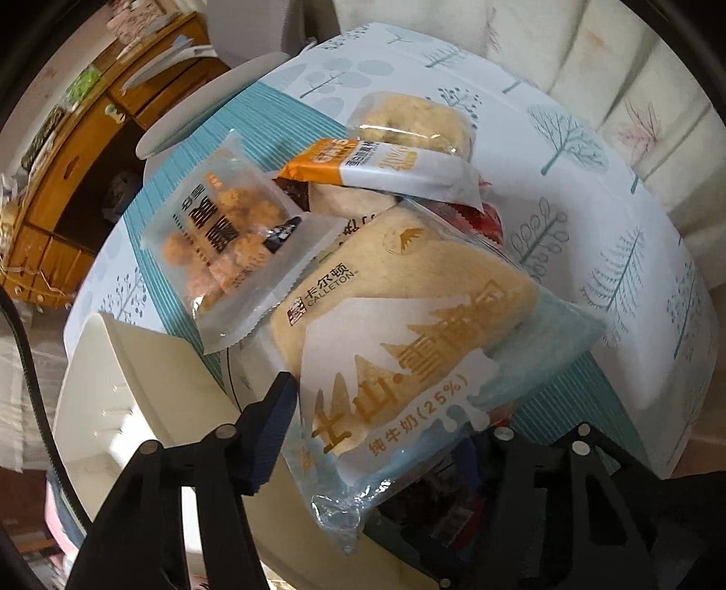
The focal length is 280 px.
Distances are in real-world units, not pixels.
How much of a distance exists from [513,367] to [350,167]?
133mm

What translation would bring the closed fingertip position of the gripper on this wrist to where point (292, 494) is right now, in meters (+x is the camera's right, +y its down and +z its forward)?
(-0.040, 0.074, 0.003)

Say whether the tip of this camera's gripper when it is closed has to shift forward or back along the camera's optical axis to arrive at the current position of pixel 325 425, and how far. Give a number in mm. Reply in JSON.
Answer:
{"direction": "back", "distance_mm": 30}

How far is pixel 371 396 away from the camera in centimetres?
9.9

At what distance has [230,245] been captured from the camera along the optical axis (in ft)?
0.444

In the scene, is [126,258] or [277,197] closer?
[277,197]

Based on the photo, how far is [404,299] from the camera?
0.112 meters

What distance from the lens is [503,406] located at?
3.53 inches

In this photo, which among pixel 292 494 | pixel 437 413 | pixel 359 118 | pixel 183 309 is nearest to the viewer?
pixel 437 413

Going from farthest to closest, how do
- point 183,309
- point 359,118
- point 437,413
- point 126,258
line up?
1. point 126,258
2. point 183,309
3. point 359,118
4. point 437,413

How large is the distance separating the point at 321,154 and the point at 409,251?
0.302ft

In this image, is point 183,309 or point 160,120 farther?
point 160,120

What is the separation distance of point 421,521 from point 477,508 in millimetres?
39

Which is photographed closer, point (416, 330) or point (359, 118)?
point (416, 330)

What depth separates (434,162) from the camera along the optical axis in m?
0.148

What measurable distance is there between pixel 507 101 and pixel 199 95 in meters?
0.352

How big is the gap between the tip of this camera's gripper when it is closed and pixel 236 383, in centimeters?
10.2

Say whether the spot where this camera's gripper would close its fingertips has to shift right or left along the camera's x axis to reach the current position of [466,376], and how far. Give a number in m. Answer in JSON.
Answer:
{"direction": "right", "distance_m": 0.037}

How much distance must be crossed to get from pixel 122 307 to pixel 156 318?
0.066 meters

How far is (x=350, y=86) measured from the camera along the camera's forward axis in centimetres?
21.5

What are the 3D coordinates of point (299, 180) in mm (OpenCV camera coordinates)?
(-39, -81, 161)

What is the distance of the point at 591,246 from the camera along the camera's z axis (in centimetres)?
16.3

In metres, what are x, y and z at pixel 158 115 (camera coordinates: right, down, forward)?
(-0.601, -0.569, 0.510)

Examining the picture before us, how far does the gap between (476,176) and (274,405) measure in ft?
0.569

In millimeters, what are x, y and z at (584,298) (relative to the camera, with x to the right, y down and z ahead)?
(163, -7, 158)

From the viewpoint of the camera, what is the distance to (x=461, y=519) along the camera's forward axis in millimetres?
142

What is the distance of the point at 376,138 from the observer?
0.163m
